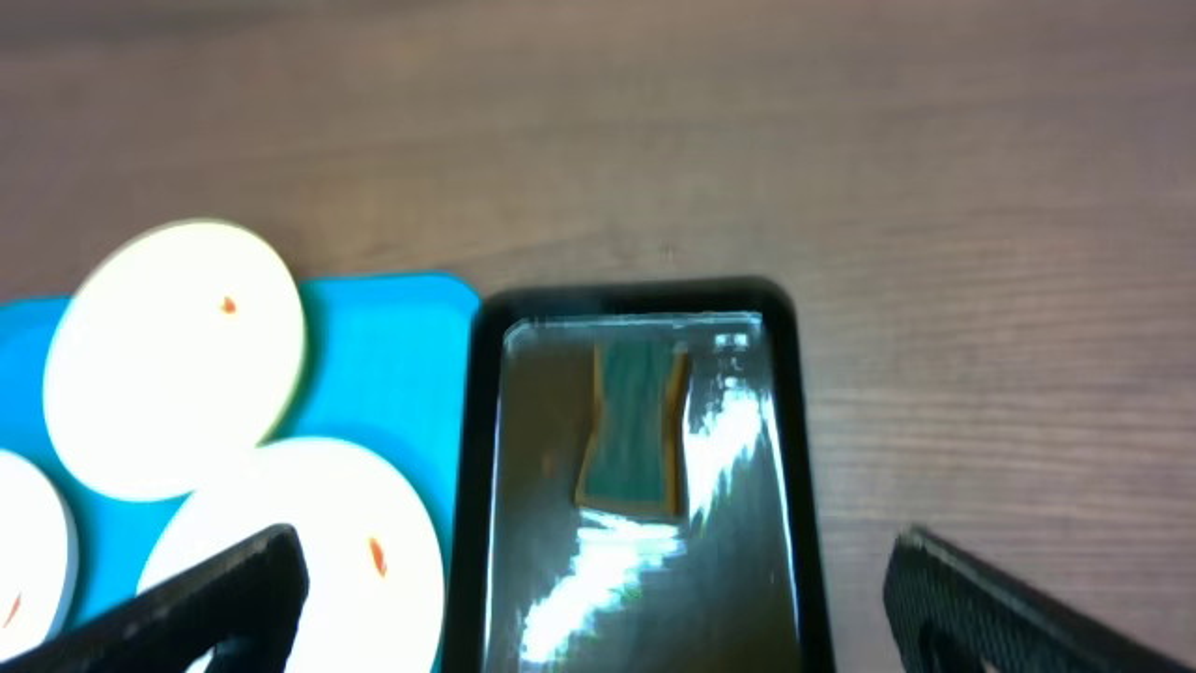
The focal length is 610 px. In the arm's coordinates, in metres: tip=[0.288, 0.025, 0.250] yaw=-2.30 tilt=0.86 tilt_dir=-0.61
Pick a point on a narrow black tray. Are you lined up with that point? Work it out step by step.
Narrow black tray: at (477, 470)
Where the gripper would land if lowered vertically: (658, 592)
Error right in the image ≈ -0.105 m
Error up in the image ≈ 0.067 m
Image right, in the arm's axes = (cos(yaw), sin(yaw)) = (cos(-2.30), sin(-2.30)) = (-0.666, -0.746)
Image up, in the arm's axes = (-sin(yaw), cos(yaw)) = (0.746, -0.666)
Move = error right × image right + error up × image up = -0.105 × (-0.666, -0.746) + 0.067 × (0.746, -0.666) = (0.120, 0.034) m
New position = tip + move = (0.288, 0.025) + (0.120, 0.034) = (0.408, 0.059) m
Distance to move = √(0.120² + 0.034²) = 0.125 m
Lined up (within 0.02 m)? 0.125 ≥ 0.02, so no
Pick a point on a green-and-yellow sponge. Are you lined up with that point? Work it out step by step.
Green-and-yellow sponge: at (636, 421)
Where the gripper would land if lowered vertically: (658, 592)
Error right in the image ≈ -0.010 m
Error up in the image ≈ 0.097 m
Image right, in the arm's axes = (cos(yaw), sin(yaw)) = (cos(-2.30), sin(-2.30)) = (-0.666, -0.746)
Image up, in the arm's axes = (-sin(yaw), cos(yaw)) = (0.746, -0.666)
Move = error right × image right + error up × image up = -0.010 × (-0.666, -0.746) + 0.097 × (0.746, -0.666) = (0.079, -0.057) m
New position = tip + move = (0.288, 0.025) + (0.079, -0.057) = (0.367, -0.032) m
Distance to move = √(0.079² + (-0.057)²) = 0.097 m
Lined up (within 0.02 m)? 0.097 ≥ 0.02, so no
